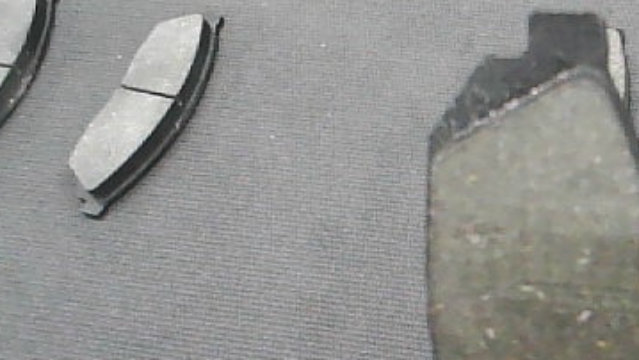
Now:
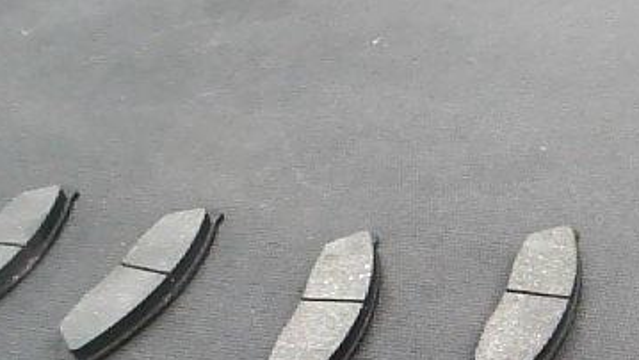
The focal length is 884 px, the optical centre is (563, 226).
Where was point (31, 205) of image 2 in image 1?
[10, 14]
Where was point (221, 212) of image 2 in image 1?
[220, 15]
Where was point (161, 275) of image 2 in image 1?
[167, 99]
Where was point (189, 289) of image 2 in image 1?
[199, 111]
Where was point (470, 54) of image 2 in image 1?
out of view
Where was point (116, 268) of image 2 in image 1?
[117, 91]
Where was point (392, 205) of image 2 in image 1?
[410, 1]
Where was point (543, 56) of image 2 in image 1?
out of view
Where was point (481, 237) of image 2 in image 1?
[514, 41]
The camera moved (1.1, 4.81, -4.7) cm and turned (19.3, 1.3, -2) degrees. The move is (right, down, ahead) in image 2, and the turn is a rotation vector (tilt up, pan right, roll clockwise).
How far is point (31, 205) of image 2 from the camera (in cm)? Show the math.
Match in image 1: (10, 14)
Lens distortion: too large to triangulate
Depth by eye ≈ 49.7 cm
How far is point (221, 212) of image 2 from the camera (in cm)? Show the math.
Match in image 1: (220, 15)
Lens distortion: small
With the camera's turn undone = (220, 15) rotated by (-19.3, -1.3, 2) degrees = (208, 304)
Shift in y = 304 - 212 = 92 px
Pixels from centre = 304 - 226 = 78 px
Depth = (focal length × move down - pixels from centre × move ahead) / shift = (884 × 4.81 - 78 × (-4.7)) / 92 = (4252.04 - (-366.6)) / 92 = 4618.64 / 92 = 50.2 cm
